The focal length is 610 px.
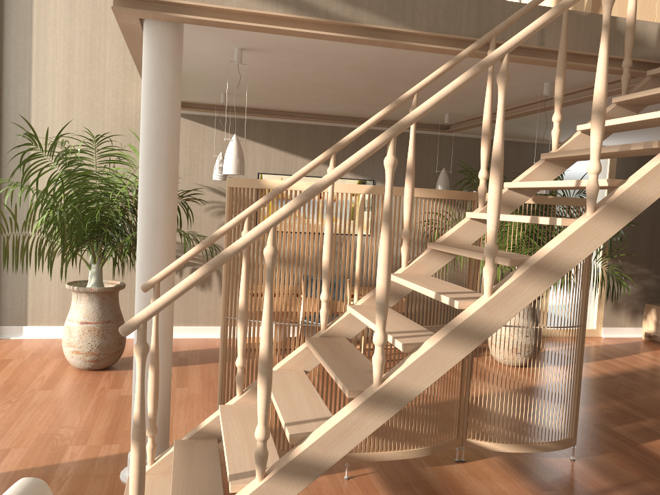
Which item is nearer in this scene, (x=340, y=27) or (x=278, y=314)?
(x=340, y=27)

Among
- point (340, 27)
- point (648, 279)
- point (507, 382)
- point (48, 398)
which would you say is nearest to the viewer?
point (340, 27)

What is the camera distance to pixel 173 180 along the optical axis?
3.17 meters

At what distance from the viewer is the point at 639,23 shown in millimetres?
3531

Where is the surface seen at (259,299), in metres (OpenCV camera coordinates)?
(-0.39, 0.29, 3.34)

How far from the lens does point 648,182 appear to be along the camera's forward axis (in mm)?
2397

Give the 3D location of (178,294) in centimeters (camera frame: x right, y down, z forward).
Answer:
(-51, 16, 204)

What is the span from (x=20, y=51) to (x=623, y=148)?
18.4ft

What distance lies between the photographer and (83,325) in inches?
198

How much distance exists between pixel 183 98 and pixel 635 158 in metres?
5.53

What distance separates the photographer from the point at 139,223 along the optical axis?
317 cm

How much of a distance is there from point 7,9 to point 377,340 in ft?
18.4

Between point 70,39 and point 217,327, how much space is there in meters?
3.27

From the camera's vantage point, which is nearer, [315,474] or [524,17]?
[315,474]

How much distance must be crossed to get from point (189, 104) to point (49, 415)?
3.41 m

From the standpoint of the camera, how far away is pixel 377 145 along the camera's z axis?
215cm

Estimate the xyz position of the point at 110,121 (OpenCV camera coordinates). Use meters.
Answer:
(-2.23, -1.28, 6.18)

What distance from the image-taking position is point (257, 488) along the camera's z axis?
84.4 inches

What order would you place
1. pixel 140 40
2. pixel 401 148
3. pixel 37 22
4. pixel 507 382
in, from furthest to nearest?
pixel 401 148 → pixel 37 22 → pixel 507 382 → pixel 140 40

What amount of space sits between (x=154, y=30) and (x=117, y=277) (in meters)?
3.79

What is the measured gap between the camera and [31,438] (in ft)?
12.2

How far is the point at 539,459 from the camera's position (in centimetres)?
379

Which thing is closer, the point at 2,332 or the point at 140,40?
the point at 140,40
